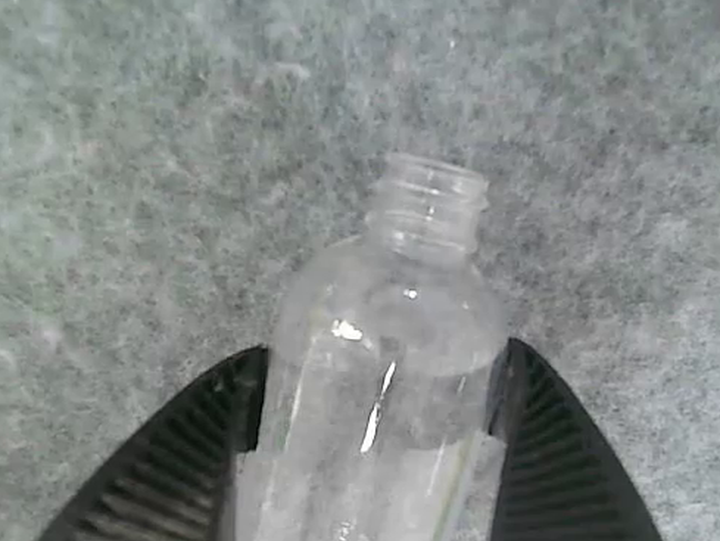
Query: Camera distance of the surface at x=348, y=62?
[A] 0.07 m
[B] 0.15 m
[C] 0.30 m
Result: B
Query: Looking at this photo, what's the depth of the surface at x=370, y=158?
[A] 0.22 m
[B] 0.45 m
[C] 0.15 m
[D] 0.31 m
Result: C
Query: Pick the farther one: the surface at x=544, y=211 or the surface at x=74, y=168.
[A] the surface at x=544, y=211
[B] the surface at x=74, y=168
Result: A
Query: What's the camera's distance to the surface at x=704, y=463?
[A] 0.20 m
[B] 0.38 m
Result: A
